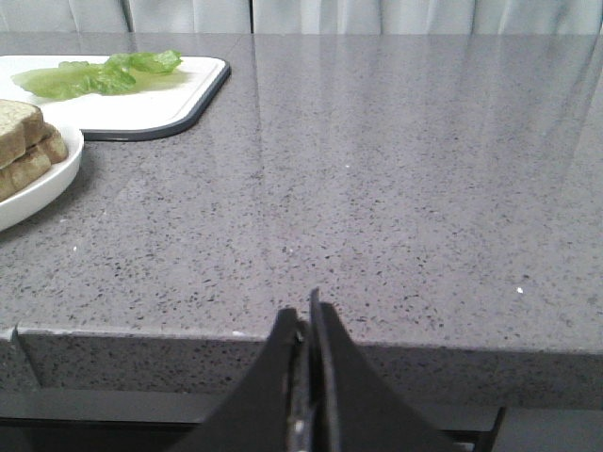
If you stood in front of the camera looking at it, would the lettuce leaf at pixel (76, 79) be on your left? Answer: No
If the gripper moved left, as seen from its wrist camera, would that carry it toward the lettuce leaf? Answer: Yes
